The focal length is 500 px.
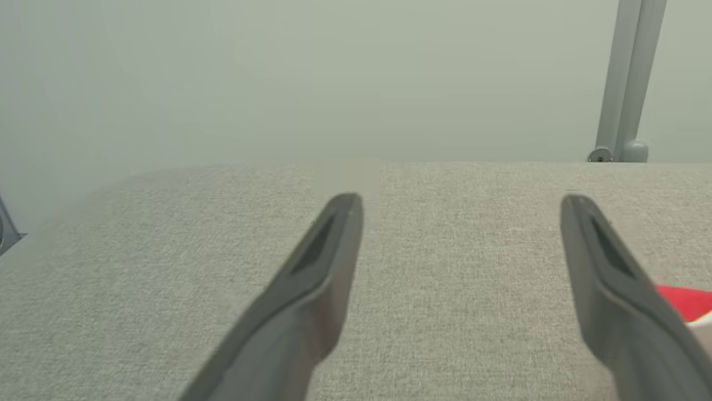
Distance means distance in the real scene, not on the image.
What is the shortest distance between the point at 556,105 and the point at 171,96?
0.56 m

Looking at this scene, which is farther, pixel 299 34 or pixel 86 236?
pixel 299 34

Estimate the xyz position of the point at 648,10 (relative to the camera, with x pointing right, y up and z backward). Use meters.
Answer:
(0.394, 0.258, -0.613)

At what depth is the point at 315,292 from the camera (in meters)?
0.08

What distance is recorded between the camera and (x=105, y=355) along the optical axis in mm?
287

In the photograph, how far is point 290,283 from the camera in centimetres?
8.6

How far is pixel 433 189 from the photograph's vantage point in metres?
0.40

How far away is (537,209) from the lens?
35.0 centimetres

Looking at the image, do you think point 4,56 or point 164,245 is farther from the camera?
point 4,56

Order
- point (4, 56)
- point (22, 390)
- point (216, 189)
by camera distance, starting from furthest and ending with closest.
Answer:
point (4, 56) > point (216, 189) > point (22, 390)

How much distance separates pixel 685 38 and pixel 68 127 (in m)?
0.92

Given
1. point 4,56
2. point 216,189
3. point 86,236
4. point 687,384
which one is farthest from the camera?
point 4,56

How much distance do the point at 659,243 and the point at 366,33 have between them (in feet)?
1.62

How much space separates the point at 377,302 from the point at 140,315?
0.440 ft

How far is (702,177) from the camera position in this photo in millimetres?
381

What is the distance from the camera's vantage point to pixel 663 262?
0.933 feet

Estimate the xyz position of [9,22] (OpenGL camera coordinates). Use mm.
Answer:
(-469, 245, -752)

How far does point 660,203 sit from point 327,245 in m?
0.34

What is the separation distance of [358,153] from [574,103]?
0.33 m

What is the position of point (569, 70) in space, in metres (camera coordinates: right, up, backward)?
(0.298, 0.184, -0.662)

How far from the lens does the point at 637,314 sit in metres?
0.07

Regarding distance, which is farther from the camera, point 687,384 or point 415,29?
point 415,29

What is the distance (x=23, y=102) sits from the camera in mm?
818
